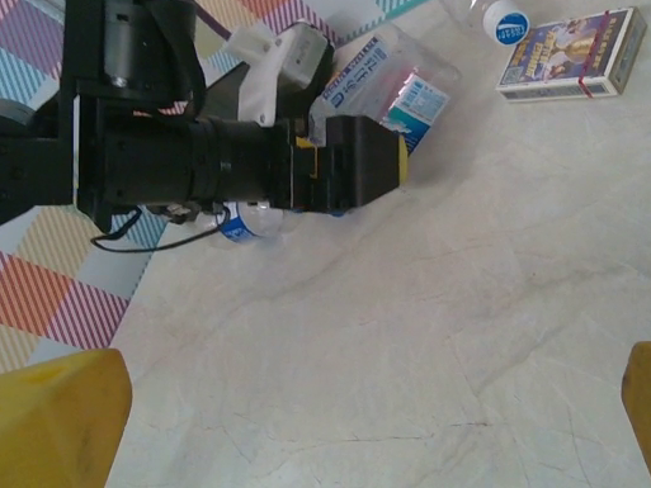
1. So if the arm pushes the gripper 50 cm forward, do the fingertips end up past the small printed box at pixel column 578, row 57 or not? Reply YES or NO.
YES
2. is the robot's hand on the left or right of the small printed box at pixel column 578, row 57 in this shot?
left
